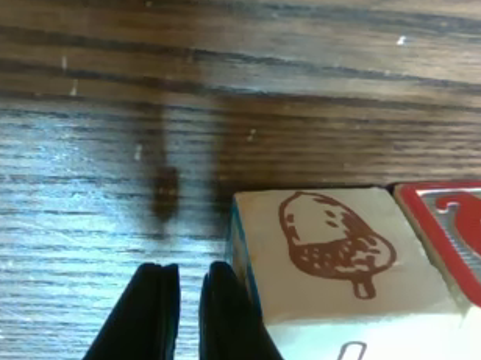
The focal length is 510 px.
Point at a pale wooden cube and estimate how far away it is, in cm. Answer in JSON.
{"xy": [342, 279], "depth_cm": 8.0}
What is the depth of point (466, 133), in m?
0.093
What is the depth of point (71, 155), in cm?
9.2
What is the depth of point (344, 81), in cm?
8.7
